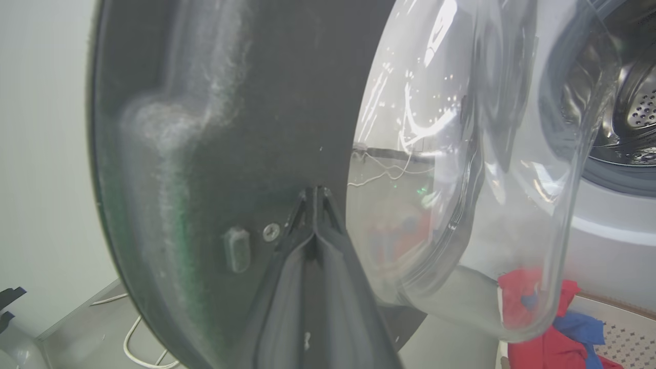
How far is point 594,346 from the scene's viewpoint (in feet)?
1.19

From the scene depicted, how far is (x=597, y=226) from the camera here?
0.41 meters

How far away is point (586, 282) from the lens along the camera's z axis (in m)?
0.45

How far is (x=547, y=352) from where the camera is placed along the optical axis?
0.36 metres

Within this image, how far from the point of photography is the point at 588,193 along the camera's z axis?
0.40 metres

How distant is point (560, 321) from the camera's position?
0.40 metres

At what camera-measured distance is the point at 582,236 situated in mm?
416

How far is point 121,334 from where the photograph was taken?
0.60 meters

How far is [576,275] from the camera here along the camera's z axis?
0.45 m
